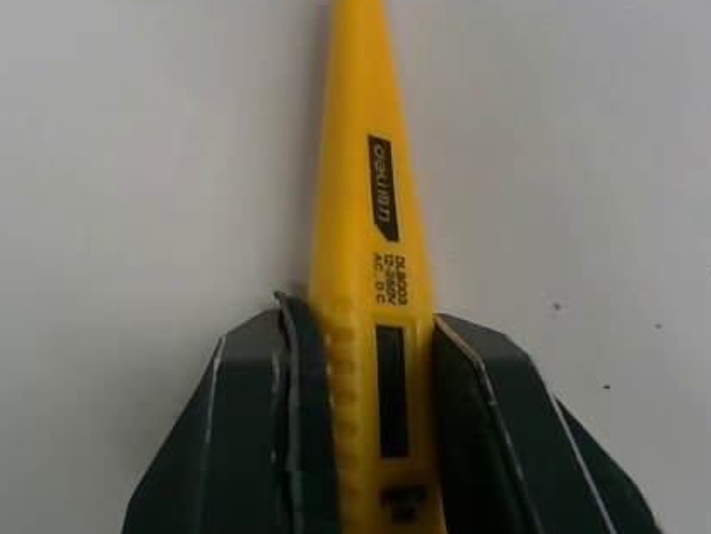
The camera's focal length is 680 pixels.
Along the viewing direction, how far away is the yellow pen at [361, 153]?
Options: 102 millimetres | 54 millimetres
102 millimetres
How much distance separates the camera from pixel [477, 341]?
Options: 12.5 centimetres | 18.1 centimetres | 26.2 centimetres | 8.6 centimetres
8.6 centimetres
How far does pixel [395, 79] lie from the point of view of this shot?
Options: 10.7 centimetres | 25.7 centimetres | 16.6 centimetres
10.7 centimetres
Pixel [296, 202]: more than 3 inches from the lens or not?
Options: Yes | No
Yes
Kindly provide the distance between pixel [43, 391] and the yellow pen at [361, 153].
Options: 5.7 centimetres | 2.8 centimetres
5.7 centimetres
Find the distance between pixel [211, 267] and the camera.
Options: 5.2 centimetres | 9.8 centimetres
9.8 centimetres
